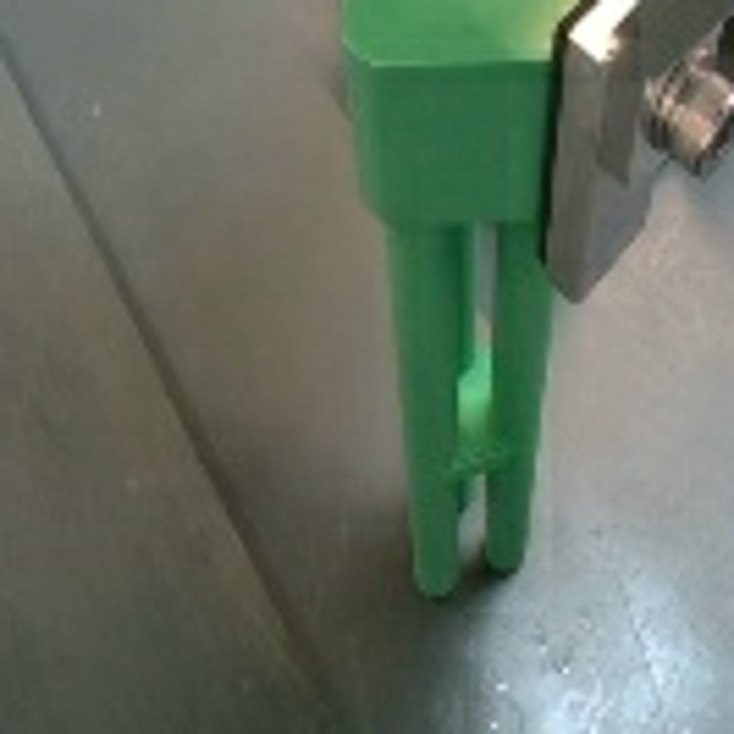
Input: Estimate the depth separation of point (670, 449) relative to point (604, 245).
Output: 116 mm
Input: Quick one: point (400, 162) nearer the lens than point (317, 549)? Write 1 for yes and 0 for no.
Output: 1
Input: How far apart are point (604, 245) and point (400, 162) in real space, point to point?
Output: 34 mm
Input: From this vantage point, how far off is point (57, 488)?
Output: 208 mm
Input: Determine the distance from point (317, 549) to point (57, 488).
Output: 70 mm
Input: If I drew a straight line from point (670, 449) to point (8, 576), how long would it be?
Output: 176 mm
